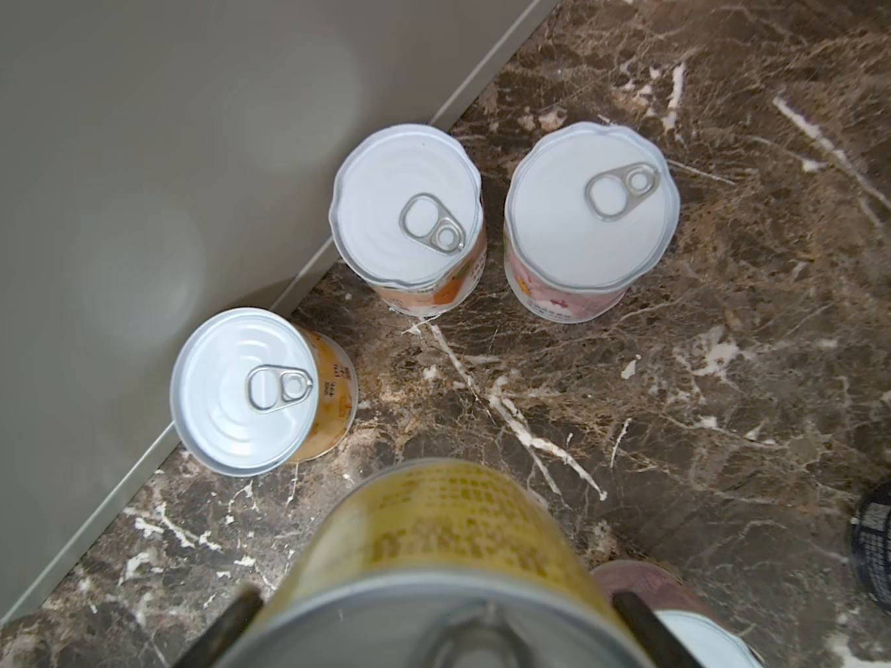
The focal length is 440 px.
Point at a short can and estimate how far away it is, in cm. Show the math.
Location: (405, 215)
Edge pixels: (331, 228), (482, 214)
Size in the image = sqrt((482 - 331)^2 + (228 - 214)^2) = 152 px
True size: about 7.2 cm
Distance from the camera = focal length * true size / size in the image = 440 * 7.2 / 152 = 20.8 cm
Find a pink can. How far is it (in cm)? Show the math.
Location: (592, 196)
Edge pixels: (524, 160), (640, 276)
Size in the image = sqrt((640 - 524)^2 + (276 - 160)^2) = 164 px
True size: about 7.2 cm
Distance from the camera = focal length * true size / size in the image = 440 * 7.2 / 164 = 19.3 cm
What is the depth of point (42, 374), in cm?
16.4
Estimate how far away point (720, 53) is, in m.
0.257
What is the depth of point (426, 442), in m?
0.258
